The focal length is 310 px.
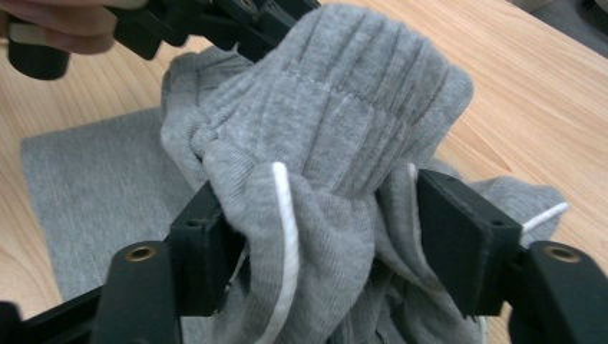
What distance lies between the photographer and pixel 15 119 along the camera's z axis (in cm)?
20.6

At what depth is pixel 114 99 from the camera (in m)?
0.22

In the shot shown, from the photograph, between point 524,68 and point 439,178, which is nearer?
point 439,178

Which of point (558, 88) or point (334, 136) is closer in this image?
point (334, 136)

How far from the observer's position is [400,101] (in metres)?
0.09

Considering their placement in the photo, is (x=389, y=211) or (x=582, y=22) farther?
(x=582, y=22)

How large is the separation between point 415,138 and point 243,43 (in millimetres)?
78

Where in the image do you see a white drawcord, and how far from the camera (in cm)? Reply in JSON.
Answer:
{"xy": [286, 215], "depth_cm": 7.7}

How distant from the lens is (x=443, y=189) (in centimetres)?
8.6

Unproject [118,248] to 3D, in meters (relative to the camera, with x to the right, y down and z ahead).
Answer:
(-0.099, 0.041, 0.165)

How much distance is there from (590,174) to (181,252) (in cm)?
27.0

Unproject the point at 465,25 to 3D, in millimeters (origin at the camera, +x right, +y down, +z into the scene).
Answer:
(157, -142, 299)

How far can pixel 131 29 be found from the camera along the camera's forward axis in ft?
0.38

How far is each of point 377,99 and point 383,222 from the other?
39 mm

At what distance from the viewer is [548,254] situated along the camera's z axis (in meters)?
0.06

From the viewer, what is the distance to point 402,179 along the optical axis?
9.6cm

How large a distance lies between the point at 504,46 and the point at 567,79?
59 mm

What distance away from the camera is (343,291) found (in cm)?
8.1
